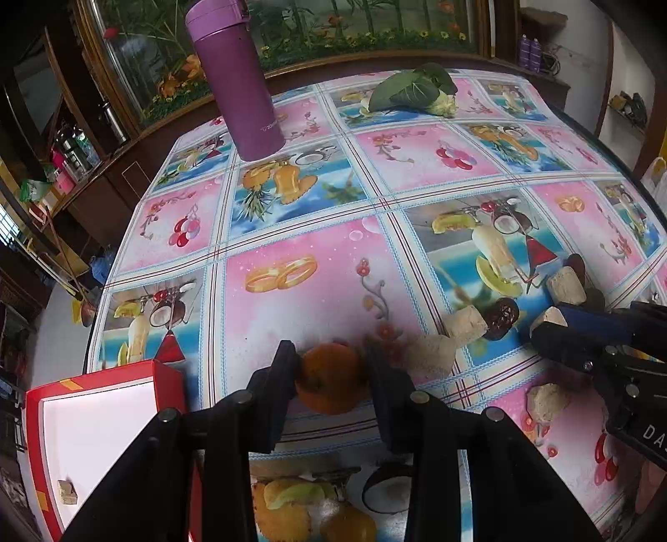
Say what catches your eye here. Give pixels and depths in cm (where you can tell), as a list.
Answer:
- chunk [550, 317]: 10.1 cm
- leafy vegetable [412, 89]: 26.9 cm
- small orange fruit [331, 387]: 11.0 cm
- red box [106, 375]
- purple flask [239, 79]: 20.0 cm

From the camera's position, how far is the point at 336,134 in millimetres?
286

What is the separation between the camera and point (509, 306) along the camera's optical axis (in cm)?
12.0

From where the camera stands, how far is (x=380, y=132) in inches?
10.72

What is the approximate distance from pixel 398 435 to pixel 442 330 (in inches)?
3.33

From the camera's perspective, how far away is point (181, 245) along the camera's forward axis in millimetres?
223

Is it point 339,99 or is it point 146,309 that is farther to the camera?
point 339,99

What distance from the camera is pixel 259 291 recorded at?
0.176 m

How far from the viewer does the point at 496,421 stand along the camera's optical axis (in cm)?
6.1

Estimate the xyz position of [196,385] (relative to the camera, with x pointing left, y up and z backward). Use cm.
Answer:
(9.0, -6.9, -14.5)

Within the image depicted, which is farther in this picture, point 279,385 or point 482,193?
point 482,193

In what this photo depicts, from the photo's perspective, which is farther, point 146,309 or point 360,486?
point 146,309

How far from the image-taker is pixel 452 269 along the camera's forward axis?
0.517 ft

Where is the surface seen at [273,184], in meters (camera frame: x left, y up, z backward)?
(0.059, 0.099, -0.245)

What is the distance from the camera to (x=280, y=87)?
860mm

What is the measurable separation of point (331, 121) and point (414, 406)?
36.0cm

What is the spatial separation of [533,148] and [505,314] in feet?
0.919

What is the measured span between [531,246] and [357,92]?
1.147ft
